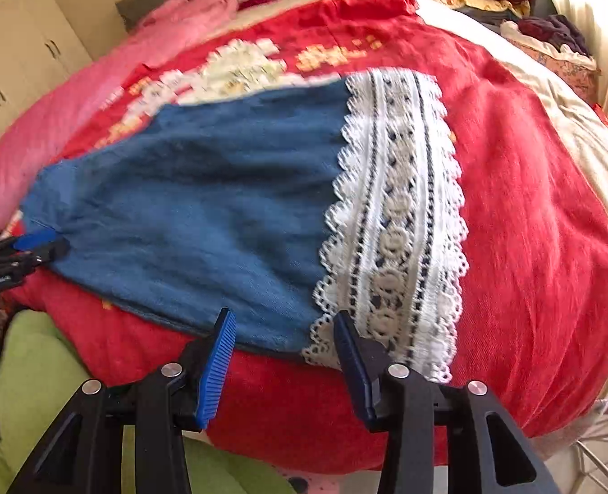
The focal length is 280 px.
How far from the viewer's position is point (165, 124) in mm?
250

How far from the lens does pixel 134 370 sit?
15.1 centimetres

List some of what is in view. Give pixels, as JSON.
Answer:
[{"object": "white wire basket", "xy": [602, 457]}]

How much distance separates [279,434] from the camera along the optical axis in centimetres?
12.4

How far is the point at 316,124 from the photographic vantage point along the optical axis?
0.596 feet

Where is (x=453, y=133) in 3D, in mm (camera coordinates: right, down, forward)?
(102, -76, 156)

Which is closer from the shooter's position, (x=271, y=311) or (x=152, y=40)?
(x=271, y=311)

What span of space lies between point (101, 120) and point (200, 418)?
582 mm

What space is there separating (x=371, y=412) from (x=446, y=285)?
0.067m

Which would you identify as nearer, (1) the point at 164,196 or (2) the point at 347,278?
(2) the point at 347,278

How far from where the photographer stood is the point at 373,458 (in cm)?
11.5

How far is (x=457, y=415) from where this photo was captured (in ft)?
0.205

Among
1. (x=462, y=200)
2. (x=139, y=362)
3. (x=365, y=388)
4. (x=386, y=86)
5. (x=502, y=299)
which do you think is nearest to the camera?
(x=365, y=388)

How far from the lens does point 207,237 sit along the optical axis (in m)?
0.157

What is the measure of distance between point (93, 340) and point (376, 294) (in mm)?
214

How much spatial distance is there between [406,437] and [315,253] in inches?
3.79

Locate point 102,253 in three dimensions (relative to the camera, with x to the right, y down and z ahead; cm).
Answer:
(-16.4, 0.5, 18.3)

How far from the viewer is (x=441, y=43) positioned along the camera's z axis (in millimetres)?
219
